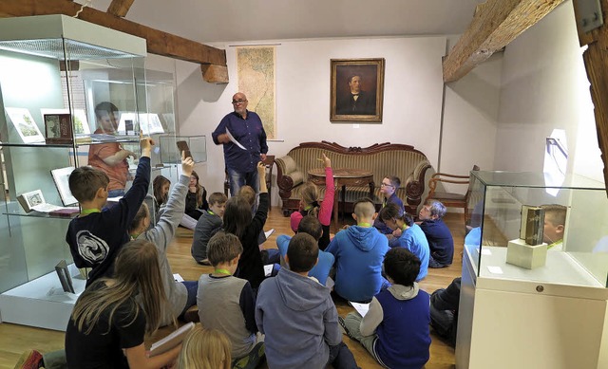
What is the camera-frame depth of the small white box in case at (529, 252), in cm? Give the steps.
Edges: (506, 254), (547, 254)
Real size across the view: about 19.3 cm
Apparent size = 547 - 506 = 41 px
Focal length: about 390 px
Depth = focal length * real size / apparent size = 390 * 19.3 / 41 = 183.6 cm
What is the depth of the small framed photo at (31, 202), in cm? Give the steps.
Edges: (20, 205), (42, 193)
Real size across the view: about 17.7 cm
Apparent size = sqrt((42 - 20)^2 + (205 - 193)^2) = 25 px
Depth = focal length * real size / apparent size = 390 * 17.7 / 25 = 276.1 cm
